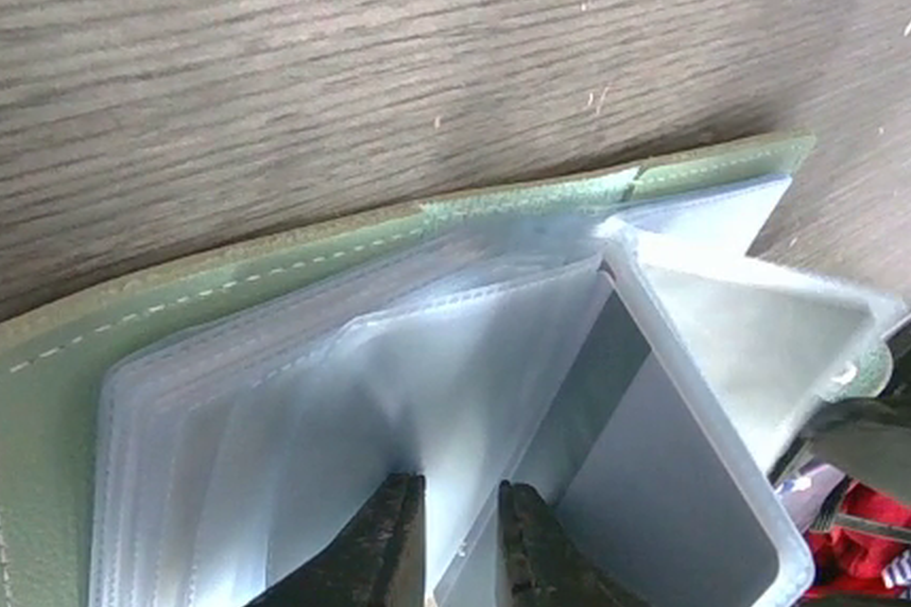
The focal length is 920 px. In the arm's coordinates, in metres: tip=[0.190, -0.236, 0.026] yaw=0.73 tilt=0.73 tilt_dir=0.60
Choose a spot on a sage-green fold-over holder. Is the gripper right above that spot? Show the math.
Sage-green fold-over holder: at (22, 378)
Going straight down, the gripper lands at: (437, 468)
Offset right in the image ~ -0.044 m
Offset up in the image ~ 0.061 m
Image right, in the arm's axes = (cos(yaw), sin(yaw)) = (cos(0.73), sin(0.73)) = (0.745, 0.667)
Image up, in the arm's axes = (-sin(yaw), cos(yaw)) = (-0.667, 0.745)
Move = offset right * image right + offset up * image up = -0.044 * (0.745, 0.667) + 0.061 * (-0.667, 0.745) = (-0.073, 0.016) m
Target = tip + move = (0.190, -0.236) + (-0.073, 0.016) = (0.117, -0.220) m
Length of the move = sqrt((-0.073)**2 + 0.016**2) = 0.075 m
Lined up (within 0.02 m)? 0.075 >= 0.02, so no
